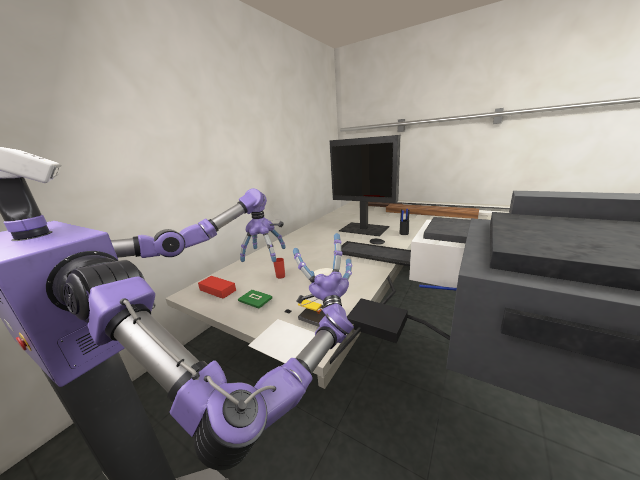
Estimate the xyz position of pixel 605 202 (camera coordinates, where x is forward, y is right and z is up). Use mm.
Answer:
(958, 1060, 139)

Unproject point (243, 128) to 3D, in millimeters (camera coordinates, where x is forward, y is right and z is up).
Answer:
(2509, -744, 1084)

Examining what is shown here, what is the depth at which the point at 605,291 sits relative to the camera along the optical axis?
66.4 centimetres

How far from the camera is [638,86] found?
2.403 metres

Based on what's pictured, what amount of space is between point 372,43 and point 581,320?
3.917 m

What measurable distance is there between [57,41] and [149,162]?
0.715 m

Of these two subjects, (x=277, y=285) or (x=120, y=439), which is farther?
(x=277, y=285)

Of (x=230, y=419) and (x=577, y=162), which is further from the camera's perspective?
(x=577, y=162)

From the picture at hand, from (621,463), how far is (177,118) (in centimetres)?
333.9

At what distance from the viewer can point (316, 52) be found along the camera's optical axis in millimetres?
3341

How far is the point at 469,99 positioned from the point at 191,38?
2983mm

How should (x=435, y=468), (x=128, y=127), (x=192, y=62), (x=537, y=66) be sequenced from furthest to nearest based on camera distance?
(x=537, y=66) > (x=192, y=62) > (x=128, y=127) > (x=435, y=468)

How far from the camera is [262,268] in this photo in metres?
1.822

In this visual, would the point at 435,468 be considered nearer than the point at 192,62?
Yes

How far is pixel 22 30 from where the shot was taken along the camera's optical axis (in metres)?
1.286

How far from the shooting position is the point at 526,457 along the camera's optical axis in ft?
4.306

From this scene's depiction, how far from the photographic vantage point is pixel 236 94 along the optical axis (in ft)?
7.849

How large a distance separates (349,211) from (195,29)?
2.146 meters

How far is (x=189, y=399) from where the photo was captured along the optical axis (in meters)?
0.412

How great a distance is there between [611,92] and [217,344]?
4.392 m

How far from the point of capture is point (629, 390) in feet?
2.195

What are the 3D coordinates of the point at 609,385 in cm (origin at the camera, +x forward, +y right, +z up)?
(68.8, 77.2, -38.8)

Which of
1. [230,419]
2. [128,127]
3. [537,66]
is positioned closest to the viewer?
[230,419]
